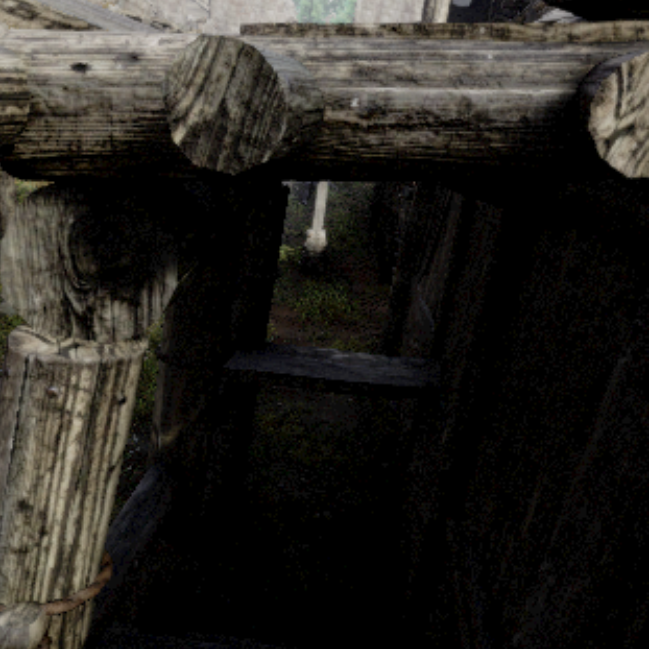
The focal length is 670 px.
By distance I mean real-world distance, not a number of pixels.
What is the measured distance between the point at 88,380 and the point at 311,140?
3.54 feet

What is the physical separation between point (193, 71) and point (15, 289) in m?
1.14

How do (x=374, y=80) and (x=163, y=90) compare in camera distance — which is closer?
(x=163, y=90)

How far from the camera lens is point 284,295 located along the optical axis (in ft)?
58.9

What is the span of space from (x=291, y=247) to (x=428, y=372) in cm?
1537

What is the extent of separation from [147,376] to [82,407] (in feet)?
29.1

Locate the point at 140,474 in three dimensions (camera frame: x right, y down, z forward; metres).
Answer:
(-2.27, 1.96, 9.14)

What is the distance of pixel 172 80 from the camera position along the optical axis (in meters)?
1.68

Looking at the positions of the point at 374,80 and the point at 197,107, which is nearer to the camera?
the point at 197,107

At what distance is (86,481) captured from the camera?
250 cm

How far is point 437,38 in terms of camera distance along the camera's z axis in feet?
6.80

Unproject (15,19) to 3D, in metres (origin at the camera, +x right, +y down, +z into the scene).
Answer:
(-1.21, -1.23, 3.01)

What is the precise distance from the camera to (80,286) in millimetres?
2414

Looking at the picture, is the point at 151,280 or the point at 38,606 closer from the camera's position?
the point at 151,280

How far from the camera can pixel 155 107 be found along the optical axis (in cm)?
204

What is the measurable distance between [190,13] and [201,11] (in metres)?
0.85

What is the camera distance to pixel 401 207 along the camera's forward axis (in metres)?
17.5

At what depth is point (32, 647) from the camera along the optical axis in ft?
8.41

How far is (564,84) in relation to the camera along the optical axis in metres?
1.91

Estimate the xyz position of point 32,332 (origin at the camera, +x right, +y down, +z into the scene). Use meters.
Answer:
(-0.95, 0.03, 2.47)

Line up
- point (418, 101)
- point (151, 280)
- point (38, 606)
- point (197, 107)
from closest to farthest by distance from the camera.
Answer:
1. point (197, 107)
2. point (418, 101)
3. point (151, 280)
4. point (38, 606)

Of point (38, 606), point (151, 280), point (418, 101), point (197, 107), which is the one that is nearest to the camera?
point (197, 107)

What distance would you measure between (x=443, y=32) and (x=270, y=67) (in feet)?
2.38
